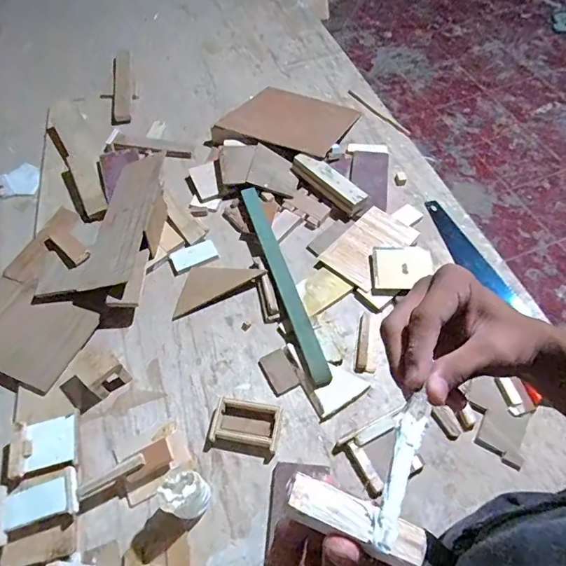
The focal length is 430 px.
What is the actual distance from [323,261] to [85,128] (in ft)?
2.58

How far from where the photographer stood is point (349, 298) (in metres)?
0.91

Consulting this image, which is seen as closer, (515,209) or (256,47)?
(256,47)

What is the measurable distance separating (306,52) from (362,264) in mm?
904

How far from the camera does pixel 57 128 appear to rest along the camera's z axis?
48.22 inches

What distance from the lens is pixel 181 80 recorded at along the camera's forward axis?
55.01 inches

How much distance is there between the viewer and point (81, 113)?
1239mm

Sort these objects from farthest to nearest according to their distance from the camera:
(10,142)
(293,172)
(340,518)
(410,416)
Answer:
(10,142)
(293,172)
(410,416)
(340,518)

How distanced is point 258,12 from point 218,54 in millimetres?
312

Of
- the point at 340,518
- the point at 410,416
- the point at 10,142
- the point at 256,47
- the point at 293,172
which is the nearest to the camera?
the point at 340,518

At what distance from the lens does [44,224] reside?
1.06 metres

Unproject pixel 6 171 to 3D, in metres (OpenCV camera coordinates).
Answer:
(-0.764, -0.309, 1.192)

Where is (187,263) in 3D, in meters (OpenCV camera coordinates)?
(-0.216, -0.045, 0.976)

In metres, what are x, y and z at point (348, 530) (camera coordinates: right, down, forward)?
(0.031, 0.119, 0.207)

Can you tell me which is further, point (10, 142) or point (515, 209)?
point (515, 209)

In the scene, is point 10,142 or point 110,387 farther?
point 10,142

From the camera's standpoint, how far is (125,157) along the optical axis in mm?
1117

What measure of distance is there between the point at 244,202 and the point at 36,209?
0.54m

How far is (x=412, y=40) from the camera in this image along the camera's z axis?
2.51 m

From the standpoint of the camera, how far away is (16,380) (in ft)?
2.72

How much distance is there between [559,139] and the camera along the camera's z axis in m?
1.90

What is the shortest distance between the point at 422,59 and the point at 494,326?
256.1cm

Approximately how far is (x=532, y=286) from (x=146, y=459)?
1.42 metres
